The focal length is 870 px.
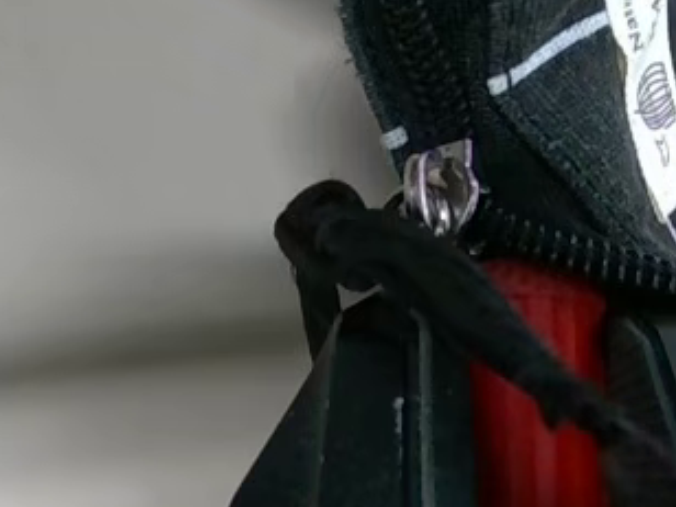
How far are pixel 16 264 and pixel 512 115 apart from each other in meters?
0.079

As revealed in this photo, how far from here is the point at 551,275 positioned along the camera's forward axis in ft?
0.257

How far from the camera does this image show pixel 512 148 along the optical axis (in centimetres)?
7.9

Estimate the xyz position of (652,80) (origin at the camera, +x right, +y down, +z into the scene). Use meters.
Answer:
(0.044, -0.024, 0.117)

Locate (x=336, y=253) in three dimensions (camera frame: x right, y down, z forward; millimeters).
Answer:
(0, 0, 78)

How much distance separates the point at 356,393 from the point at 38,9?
10.6 centimetres

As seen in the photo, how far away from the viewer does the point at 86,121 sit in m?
0.139

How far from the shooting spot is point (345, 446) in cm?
6.6

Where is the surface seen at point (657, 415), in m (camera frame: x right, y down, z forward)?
(0.025, 0.013, 0.066)

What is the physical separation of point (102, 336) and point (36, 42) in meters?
0.052

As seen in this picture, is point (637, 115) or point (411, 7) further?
point (637, 115)

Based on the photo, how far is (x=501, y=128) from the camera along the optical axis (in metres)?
0.078

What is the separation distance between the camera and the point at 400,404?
0.222 ft

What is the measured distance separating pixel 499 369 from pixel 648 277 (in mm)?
18

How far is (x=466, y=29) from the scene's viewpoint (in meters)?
0.077

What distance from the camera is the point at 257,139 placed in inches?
5.71

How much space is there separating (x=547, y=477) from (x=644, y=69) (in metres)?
0.064

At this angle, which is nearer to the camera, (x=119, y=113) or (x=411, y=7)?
(x=411, y=7)

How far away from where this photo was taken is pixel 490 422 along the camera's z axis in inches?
2.81

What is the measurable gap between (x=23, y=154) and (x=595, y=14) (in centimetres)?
8.7
